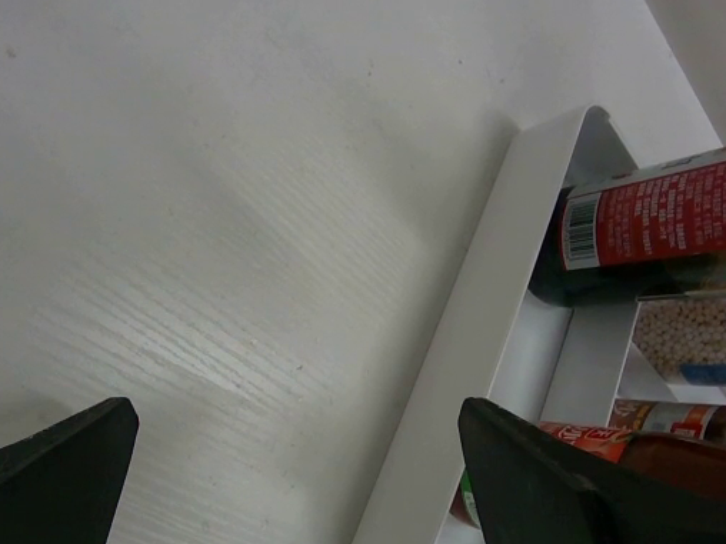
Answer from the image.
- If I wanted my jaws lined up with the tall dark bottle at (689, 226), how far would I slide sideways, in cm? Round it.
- Right 16 cm.
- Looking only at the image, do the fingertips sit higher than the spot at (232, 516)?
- Yes.
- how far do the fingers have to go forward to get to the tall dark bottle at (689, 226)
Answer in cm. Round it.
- 10 cm.
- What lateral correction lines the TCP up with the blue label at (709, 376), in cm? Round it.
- Right 22 cm.
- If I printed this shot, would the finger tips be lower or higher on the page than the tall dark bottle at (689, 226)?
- Lower.
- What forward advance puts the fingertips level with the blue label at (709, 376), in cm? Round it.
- 10 cm.
